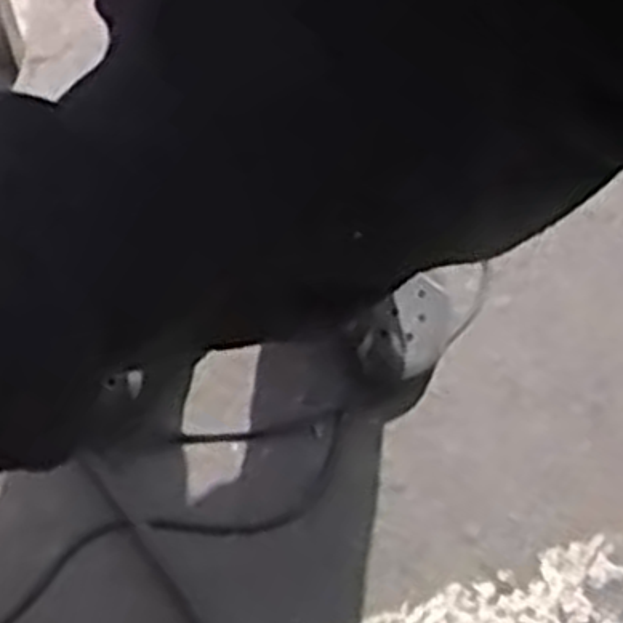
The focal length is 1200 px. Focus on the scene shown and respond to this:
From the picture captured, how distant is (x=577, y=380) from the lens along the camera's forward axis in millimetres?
1092

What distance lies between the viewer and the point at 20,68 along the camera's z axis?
3.710ft

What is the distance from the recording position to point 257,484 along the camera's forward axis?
1.054m

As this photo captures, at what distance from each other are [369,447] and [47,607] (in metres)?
0.311

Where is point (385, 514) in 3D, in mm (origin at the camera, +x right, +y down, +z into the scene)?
(64, 180, 1054)

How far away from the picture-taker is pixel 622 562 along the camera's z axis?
1.052m

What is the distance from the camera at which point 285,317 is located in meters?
0.270

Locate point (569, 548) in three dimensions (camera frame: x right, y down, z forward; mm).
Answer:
(225, 209, 1059)

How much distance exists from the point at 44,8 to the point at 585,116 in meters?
0.942

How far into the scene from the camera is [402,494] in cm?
105.7

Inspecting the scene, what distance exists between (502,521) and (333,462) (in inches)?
6.17

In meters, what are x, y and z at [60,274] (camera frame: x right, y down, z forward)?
(-0.051, -0.007, 0.242)

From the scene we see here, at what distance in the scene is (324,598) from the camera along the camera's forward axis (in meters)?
1.027

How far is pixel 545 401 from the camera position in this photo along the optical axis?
3.558 ft

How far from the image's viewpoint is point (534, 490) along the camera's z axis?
106.8 cm
